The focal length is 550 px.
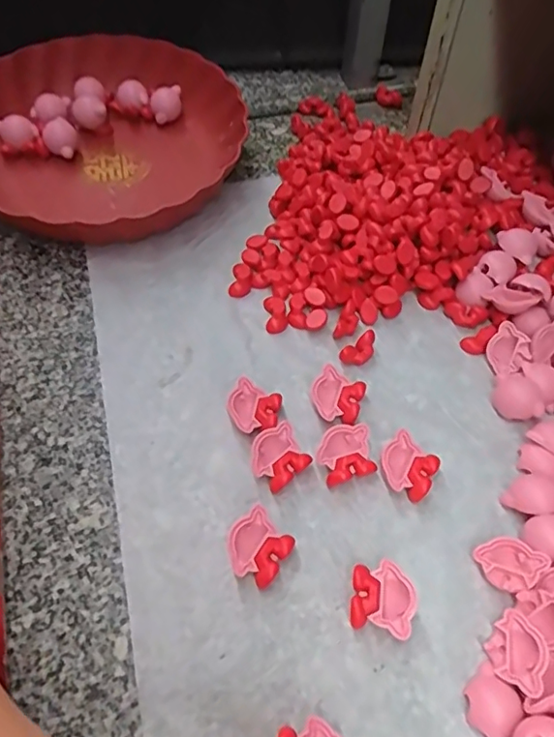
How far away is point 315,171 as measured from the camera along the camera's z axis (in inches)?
18.55

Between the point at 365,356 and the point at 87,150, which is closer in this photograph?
the point at 365,356

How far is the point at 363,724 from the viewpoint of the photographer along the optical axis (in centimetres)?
26.7

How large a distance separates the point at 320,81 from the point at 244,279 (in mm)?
303

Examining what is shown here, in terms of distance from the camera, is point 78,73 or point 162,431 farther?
point 78,73

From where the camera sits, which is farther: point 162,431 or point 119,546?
point 162,431

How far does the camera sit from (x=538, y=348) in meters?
0.379

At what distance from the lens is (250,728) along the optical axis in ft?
0.874

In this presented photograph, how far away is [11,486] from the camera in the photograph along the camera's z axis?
329 millimetres

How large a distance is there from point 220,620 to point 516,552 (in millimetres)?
166

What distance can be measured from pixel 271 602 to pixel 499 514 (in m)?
0.145

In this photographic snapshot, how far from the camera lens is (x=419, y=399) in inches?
14.70

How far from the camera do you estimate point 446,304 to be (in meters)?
0.413

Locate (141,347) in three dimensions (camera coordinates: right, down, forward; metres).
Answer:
(-0.096, -0.015, 0.390)

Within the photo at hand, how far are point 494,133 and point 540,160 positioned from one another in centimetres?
4.7

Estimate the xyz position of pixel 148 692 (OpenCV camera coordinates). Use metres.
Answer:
(-0.064, 0.160, 0.272)

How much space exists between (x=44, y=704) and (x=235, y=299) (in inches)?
10.91

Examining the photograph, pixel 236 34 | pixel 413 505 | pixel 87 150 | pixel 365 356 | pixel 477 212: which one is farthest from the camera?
pixel 236 34

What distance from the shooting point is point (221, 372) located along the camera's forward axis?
0.378 metres

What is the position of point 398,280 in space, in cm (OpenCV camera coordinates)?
(9.1, -6.6, 41.0)

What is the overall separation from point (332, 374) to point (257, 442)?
7.0 centimetres

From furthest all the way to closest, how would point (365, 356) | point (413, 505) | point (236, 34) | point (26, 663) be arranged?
point (236, 34) → point (365, 356) → point (413, 505) → point (26, 663)

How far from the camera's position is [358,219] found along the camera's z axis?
423 millimetres
